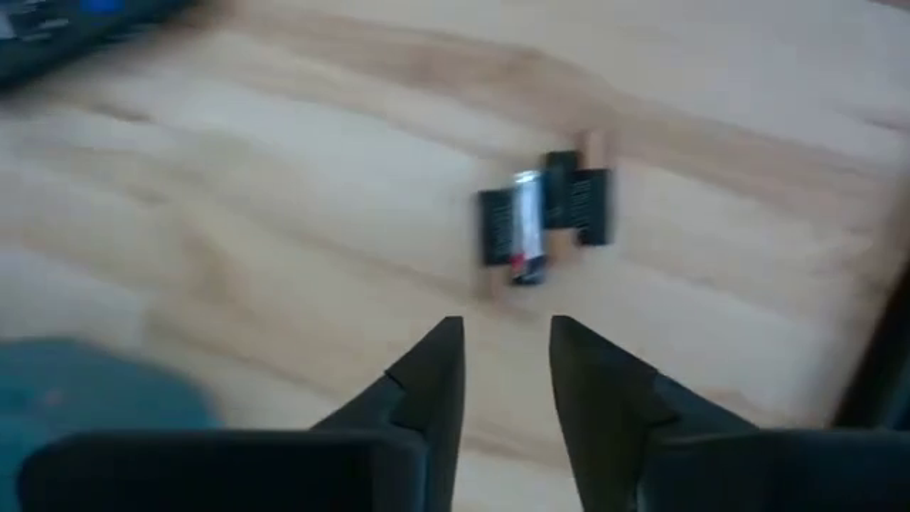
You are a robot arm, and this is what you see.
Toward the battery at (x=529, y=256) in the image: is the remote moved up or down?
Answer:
down
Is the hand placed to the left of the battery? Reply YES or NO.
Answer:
YES
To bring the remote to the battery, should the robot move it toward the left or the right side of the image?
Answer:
right
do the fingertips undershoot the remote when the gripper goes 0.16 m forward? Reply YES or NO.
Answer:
NO
